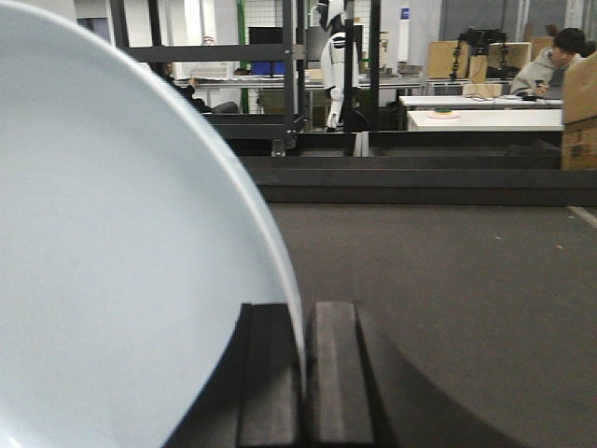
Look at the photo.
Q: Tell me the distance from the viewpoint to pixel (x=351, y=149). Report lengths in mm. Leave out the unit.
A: 1675
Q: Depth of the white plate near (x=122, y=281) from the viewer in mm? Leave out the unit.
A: 138
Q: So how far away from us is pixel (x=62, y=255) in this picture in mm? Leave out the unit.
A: 141
